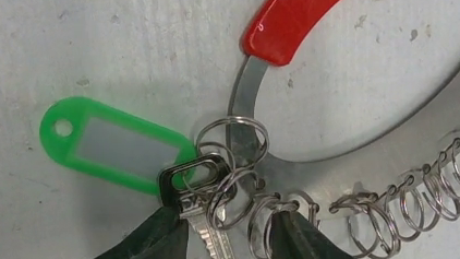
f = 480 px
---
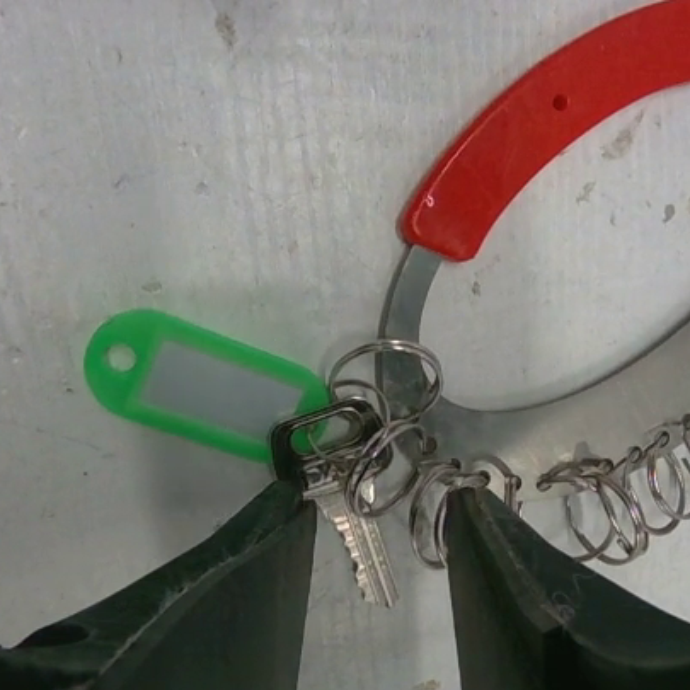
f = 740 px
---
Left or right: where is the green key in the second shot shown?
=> left
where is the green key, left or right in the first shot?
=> left
